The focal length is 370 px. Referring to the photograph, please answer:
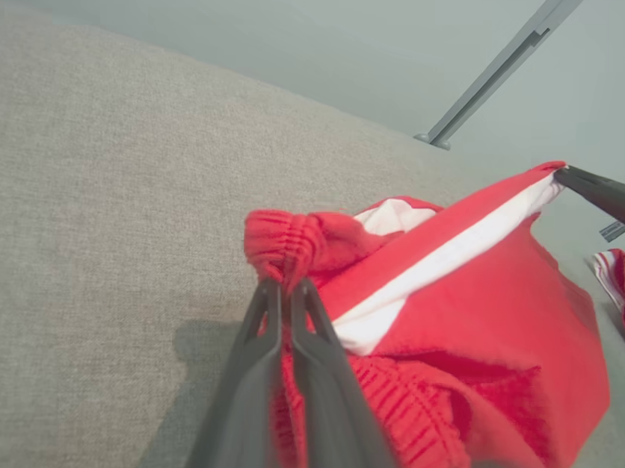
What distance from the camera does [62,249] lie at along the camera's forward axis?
5.75 inches

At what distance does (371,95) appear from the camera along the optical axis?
756 millimetres

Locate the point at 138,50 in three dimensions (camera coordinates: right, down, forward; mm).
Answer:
(-128, -136, 270)

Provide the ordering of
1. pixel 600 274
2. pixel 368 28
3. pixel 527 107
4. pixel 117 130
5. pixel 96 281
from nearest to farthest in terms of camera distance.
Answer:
pixel 96 281
pixel 117 130
pixel 600 274
pixel 368 28
pixel 527 107

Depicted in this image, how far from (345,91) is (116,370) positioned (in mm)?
704

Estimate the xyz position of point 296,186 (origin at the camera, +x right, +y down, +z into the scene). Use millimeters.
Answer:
(-11, -32, 250)

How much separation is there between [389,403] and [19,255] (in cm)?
14.9

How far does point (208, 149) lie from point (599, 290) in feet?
1.424

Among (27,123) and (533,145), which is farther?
(533,145)

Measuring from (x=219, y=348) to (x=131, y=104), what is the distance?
0.166 metres

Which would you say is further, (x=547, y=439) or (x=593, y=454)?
(x=593, y=454)

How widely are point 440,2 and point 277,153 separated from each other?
562mm

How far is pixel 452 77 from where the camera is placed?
2.499 feet

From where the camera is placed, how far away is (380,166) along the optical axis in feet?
1.094

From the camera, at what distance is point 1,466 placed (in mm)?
97

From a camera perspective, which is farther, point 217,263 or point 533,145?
point 533,145

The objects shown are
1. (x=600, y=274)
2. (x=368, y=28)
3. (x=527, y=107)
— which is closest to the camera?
(x=600, y=274)

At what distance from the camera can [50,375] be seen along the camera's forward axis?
0.117m

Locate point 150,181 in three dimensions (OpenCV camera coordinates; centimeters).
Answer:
(-8.6, -2.8, 19.2)

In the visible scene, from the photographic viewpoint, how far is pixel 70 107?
0.656 ft

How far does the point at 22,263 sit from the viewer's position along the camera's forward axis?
135 millimetres

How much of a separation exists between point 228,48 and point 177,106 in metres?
0.444

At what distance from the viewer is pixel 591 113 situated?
90.6 centimetres
